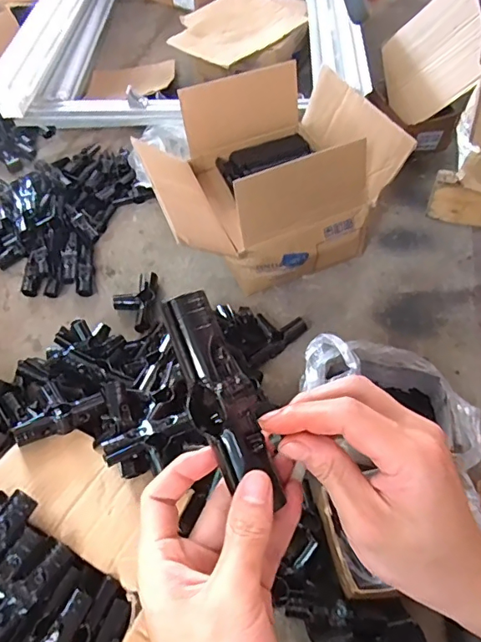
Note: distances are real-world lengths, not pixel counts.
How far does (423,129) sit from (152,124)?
2.257ft

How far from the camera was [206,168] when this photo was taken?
112.6 cm

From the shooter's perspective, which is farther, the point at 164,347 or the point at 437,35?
the point at 437,35

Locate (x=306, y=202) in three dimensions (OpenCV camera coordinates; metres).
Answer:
(0.122, -0.219, 0.911)

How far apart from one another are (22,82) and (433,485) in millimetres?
1313

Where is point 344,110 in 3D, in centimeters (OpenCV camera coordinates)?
(21.7, -43.9, 102.5)

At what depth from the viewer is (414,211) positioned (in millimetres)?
1171

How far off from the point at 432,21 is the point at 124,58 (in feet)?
3.250

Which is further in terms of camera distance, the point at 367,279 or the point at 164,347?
the point at 367,279

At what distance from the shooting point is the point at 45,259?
103.8 cm

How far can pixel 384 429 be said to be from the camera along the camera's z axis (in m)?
0.245

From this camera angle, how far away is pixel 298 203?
2.975ft

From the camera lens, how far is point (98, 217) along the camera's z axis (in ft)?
3.784

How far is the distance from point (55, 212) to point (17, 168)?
32.2 cm

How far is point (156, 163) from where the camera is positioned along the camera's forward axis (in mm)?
947

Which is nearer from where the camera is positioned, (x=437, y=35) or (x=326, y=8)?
(x=437, y=35)

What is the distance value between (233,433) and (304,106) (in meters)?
1.071

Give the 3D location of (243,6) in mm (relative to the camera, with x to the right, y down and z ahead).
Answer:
(9, -993, 1549)

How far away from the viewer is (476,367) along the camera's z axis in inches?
35.60

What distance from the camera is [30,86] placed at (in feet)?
3.950

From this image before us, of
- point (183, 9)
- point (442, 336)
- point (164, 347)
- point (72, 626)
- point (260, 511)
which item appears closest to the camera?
point (260, 511)

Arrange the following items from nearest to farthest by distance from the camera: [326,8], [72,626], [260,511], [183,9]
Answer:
[260,511], [72,626], [326,8], [183,9]

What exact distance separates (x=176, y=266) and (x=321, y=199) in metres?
0.351
